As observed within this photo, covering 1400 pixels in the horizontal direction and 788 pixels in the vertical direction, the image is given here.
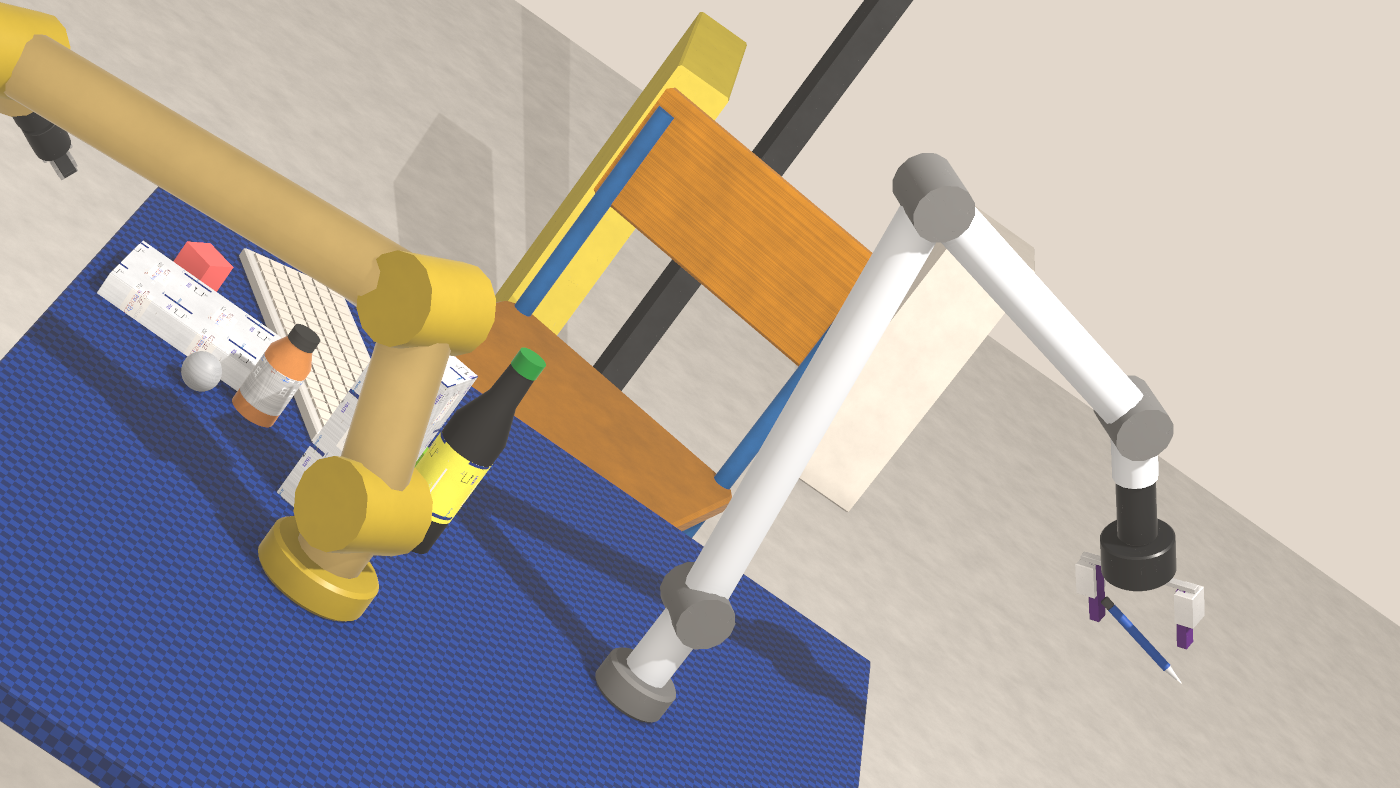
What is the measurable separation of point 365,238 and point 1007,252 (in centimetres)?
60.4

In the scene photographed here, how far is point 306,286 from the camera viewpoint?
3.654m

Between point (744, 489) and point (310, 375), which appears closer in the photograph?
point (744, 489)

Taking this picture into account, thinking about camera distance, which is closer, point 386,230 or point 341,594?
point 341,594

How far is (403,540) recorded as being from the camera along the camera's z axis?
3.085m

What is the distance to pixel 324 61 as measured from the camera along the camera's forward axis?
663.8 cm

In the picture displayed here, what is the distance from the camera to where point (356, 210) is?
238.95 inches

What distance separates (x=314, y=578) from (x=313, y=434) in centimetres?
34.7

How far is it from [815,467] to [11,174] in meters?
1.762

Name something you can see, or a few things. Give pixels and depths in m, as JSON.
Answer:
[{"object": "cube", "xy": [204, 263], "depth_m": 3.478}, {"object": "pen", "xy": [1138, 637], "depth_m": 3.469}]

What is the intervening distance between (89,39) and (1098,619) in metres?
3.006

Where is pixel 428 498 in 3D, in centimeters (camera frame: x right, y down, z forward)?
(-25.2, 9.7, 310.0)

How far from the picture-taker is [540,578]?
11.318 feet

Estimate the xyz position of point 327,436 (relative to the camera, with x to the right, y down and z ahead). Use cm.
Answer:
(-35.7, 4.1, 320.4)

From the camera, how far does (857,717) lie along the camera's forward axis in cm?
366.9

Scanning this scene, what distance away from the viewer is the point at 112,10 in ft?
20.125

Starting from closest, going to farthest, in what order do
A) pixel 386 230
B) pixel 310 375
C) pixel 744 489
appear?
pixel 744 489
pixel 310 375
pixel 386 230

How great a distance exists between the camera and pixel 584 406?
4.599 meters
